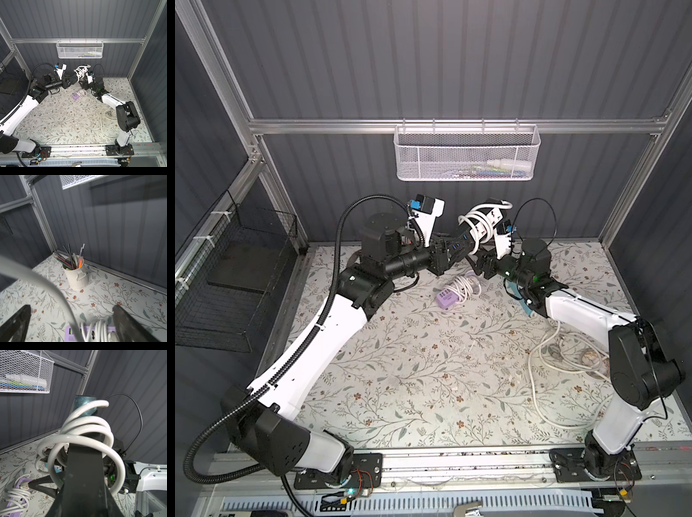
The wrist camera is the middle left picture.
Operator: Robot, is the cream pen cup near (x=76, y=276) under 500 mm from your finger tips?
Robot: Yep.
